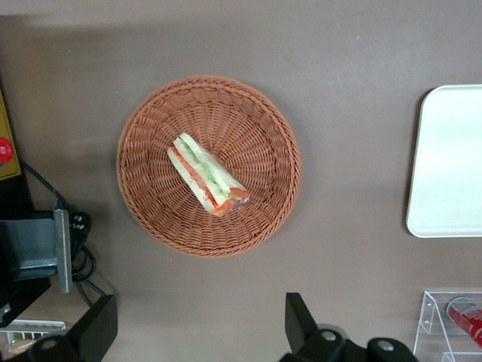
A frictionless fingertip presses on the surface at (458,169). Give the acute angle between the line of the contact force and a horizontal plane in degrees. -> 89
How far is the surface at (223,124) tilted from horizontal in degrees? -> 2
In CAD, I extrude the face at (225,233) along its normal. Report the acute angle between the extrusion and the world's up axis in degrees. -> 53
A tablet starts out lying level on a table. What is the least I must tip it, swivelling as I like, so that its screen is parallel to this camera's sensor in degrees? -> 13
